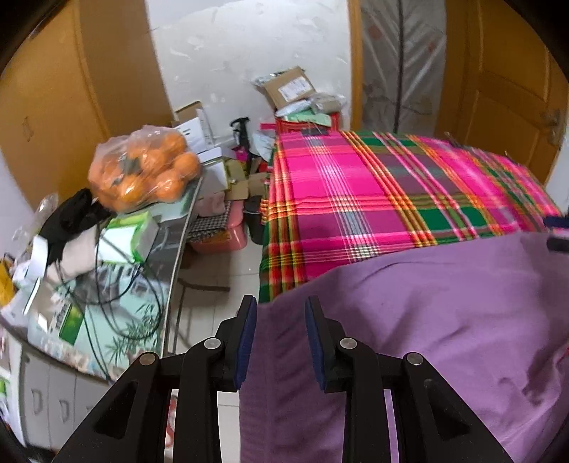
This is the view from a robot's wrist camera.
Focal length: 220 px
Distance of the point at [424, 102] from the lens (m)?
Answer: 1.107 m
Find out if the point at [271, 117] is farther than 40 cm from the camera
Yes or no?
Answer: Yes
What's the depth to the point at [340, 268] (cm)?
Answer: 16.4 cm
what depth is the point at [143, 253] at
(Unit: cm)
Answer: 37.1 cm
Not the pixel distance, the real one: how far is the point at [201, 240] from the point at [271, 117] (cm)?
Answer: 73.1 cm
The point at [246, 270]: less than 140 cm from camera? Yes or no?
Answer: Yes
